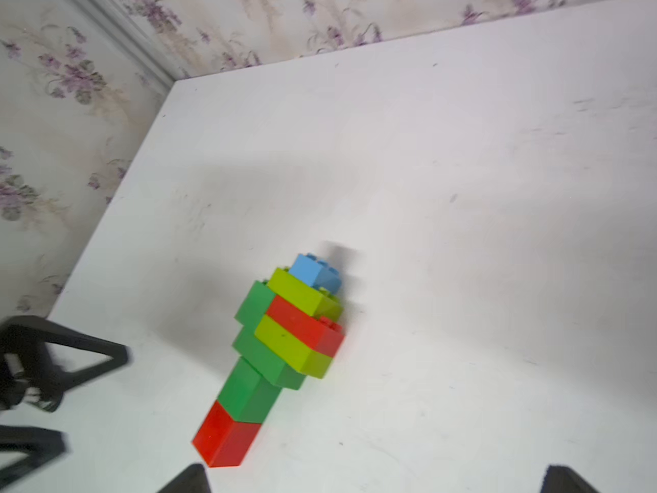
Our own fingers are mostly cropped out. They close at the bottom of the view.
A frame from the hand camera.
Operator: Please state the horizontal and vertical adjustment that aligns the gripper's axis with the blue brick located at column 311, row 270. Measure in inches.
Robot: The sideways and vertical offset from the gripper's axis to the blue brick located at column 311, row 270 is 2.1 in left and 1.1 in down.
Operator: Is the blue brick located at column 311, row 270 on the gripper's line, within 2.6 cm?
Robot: No.
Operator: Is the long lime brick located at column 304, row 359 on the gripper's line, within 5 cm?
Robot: No.
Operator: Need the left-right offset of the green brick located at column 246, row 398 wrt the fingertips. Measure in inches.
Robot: Around 4.1 in left.
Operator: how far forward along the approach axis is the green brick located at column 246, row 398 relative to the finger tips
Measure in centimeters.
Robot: Estimated 15.2 cm.
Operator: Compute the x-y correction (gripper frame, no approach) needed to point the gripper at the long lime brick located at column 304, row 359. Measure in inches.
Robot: The gripper should go 2.1 in left and 3.0 in down.
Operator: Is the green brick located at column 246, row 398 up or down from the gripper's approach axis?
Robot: To aim directly at the green brick located at column 246, row 398, the end effector must shift, in its own frame, down.
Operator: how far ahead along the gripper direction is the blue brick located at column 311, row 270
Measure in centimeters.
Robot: 20.5 cm along the approach axis.
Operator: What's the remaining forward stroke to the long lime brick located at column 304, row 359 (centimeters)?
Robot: Something like 15.4 cm.
